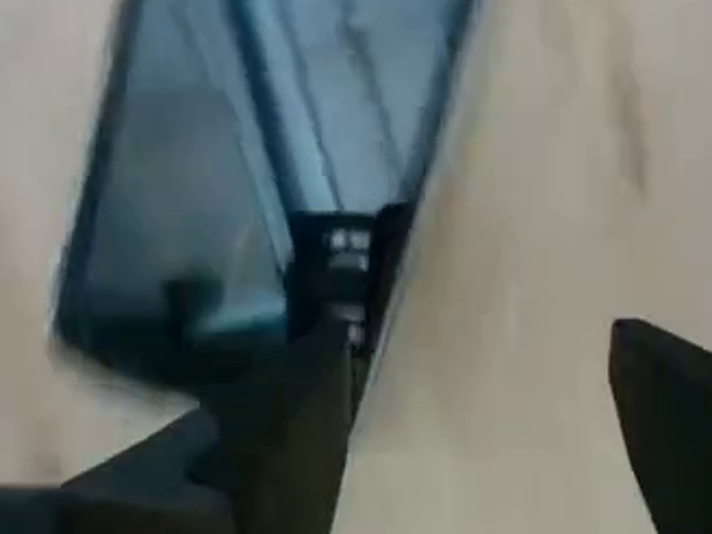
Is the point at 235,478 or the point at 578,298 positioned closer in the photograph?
the point at 235,478

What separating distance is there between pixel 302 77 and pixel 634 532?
0.130 m

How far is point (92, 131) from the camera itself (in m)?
0.173

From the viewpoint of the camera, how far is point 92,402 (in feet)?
0.603

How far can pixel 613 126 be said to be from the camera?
15.0 cm

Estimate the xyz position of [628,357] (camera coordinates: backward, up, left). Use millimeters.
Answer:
(-95, -12, -38)

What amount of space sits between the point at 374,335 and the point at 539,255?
0.139 feet

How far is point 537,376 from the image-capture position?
0.161 metres

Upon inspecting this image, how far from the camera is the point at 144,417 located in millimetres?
182

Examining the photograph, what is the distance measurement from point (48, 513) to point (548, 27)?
0.462 feet

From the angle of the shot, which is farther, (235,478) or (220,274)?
(220,274)

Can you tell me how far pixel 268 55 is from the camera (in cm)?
15.9

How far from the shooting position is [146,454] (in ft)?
0.217

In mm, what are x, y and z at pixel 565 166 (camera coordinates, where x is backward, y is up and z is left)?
(-153, 23, -47)

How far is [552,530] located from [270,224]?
0.320 ft

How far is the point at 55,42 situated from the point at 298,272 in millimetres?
82

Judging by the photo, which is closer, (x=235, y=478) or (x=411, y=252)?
(x=235, y=478)

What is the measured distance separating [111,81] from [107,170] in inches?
0.84

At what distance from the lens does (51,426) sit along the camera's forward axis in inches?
7.36

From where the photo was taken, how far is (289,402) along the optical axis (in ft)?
0.301

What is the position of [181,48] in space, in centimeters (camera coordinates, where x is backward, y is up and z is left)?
(-16.3, 5.1, 4.0)
